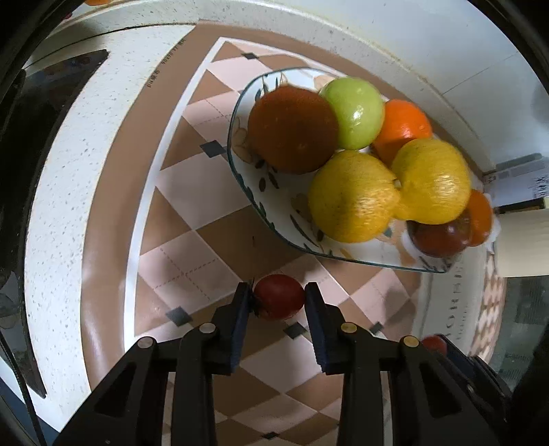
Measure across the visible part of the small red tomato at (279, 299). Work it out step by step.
Physical span: about 2.7 cm
Opposite edges: (279, 273), (279, 320)
Span in the image = 320 - 273 = 47 px
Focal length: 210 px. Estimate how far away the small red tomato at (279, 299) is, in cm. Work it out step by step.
Depth = focal length * physical span / span in the image = 210 * 2.7 / 47 = 12.1 cm
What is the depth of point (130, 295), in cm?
11.4
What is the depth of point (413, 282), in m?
0.183
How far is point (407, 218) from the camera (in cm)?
12.2
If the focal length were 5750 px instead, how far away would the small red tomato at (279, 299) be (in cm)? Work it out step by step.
Depth = focal length * physical span / span in the image = 5750 * 2.7 / 47 = 330.3 cm
